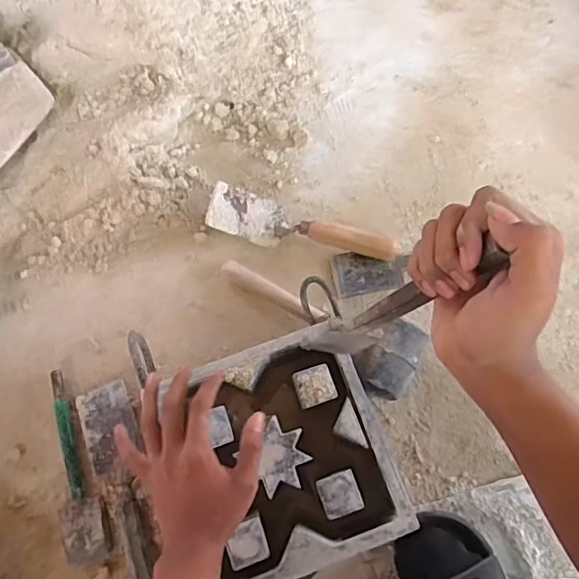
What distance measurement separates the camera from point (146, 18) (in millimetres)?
728

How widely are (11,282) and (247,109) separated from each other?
443 mm

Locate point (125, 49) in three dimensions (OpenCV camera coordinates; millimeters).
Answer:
(-238, -347, 737)

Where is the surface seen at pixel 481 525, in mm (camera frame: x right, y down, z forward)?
(234, 287, 615)

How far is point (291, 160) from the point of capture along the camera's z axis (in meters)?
0.789

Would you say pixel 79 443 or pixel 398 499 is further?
pixel 79 443

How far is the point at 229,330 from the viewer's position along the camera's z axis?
2.317 feet

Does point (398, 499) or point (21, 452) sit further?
point (21, 452)

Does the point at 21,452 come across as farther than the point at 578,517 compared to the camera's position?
Yes

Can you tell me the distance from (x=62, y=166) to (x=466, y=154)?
60.9cm

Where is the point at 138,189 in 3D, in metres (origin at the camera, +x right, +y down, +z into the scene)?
(-0.221, -0.146, 0.741)

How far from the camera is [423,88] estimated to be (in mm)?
826

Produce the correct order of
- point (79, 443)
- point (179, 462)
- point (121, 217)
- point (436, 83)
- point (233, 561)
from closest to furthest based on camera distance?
point (179, 462), point (233, 561), point (79, 443), point (121, 217), point (436, 83)

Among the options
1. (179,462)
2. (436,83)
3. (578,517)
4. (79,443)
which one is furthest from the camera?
(436,83)

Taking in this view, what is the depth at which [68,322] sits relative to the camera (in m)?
0.719

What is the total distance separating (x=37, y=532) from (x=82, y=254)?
1.228 feet

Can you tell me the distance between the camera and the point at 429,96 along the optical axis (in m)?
0.819

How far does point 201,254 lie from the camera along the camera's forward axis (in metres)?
0.742

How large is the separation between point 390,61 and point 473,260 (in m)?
0.658

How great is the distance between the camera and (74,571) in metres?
0.616

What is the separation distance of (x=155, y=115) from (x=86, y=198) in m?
0.157

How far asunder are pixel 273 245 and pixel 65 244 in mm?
305

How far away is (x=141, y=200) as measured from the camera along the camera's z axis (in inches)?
29.32
